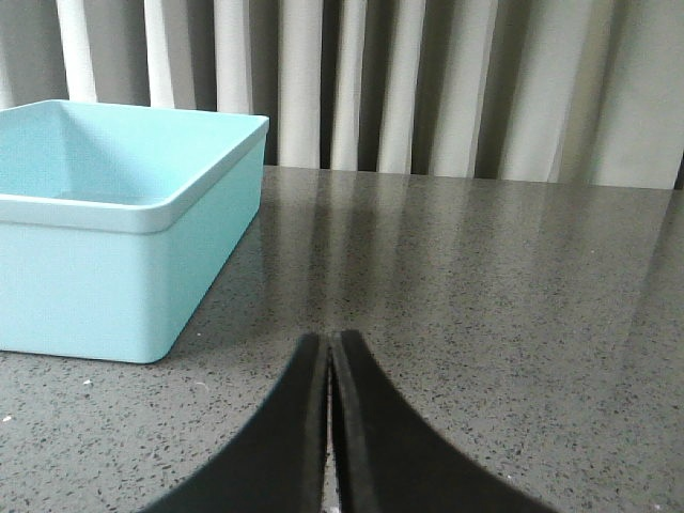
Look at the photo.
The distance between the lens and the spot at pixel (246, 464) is 2.6 inches.
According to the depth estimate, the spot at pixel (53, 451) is 10.1 inches from the camera.
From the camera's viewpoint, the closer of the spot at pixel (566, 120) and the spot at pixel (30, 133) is the spot at pixel (30, 133).
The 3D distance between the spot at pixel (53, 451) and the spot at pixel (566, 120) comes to 27.9 inches.
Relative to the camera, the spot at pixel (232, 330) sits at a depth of 14.2 inches.
